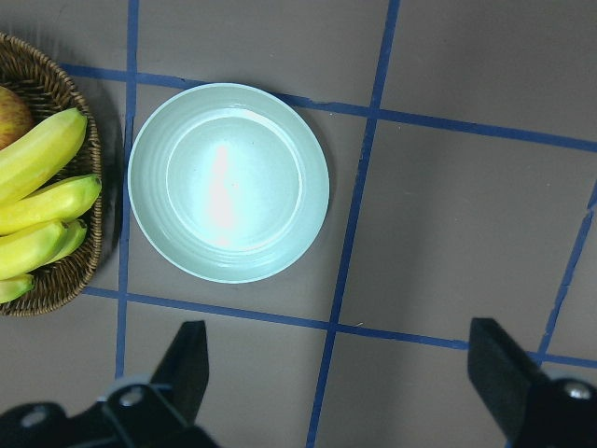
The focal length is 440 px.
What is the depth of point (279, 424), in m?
0.532
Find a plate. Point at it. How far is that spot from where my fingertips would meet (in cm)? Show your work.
Where the fingertips would meet: at (337, 328), depth ≈ 15.9 cm
Plate: at (229, 181), depth ≈ 44.3 cm
Forward = object depth - fingertip depth = 44.3 - 15.9 = 28.4 cm
Right of the fingertips ≈ -8.9 cm
Down from the fingertips ≈ -8.0 cm
Straight-line distance = √(forward² + right² + down²) = √(28.4² + (-8.9)² + (-8.0)²) = 30.8 cm
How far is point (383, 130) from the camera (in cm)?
43.2
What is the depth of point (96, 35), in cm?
41.6
